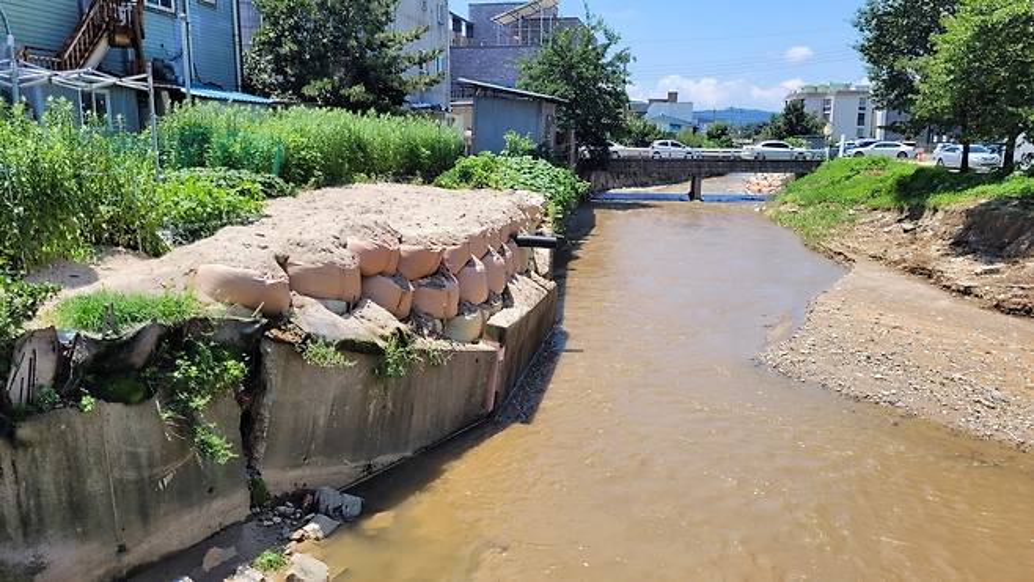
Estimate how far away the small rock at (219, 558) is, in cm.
558.2
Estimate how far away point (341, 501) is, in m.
6.51
